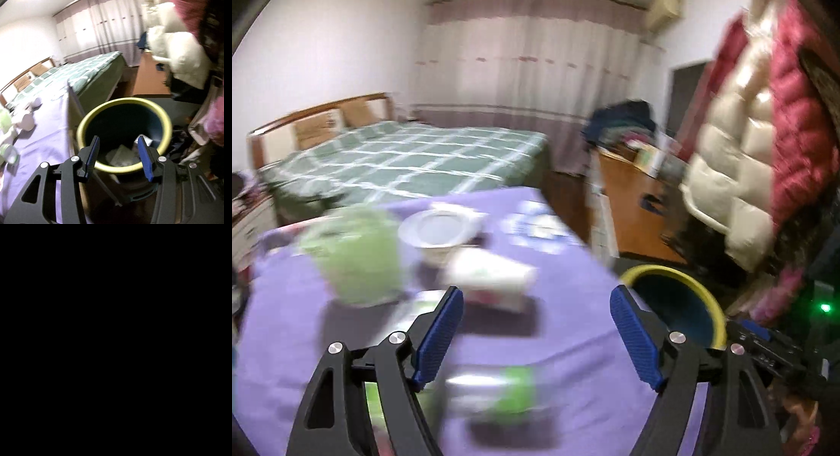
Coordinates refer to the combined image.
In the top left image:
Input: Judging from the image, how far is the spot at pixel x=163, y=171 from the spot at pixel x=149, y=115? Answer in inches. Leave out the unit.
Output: 10
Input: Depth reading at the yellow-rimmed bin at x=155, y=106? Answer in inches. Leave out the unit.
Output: 11
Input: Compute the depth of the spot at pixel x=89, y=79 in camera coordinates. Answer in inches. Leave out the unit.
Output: 40
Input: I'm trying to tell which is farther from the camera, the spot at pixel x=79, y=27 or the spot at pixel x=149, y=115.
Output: spot at pixel x=79, y=27
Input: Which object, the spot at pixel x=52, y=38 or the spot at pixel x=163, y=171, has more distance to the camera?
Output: spot at pixel x=52, y=38
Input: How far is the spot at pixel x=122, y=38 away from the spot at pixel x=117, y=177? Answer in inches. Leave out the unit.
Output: 117
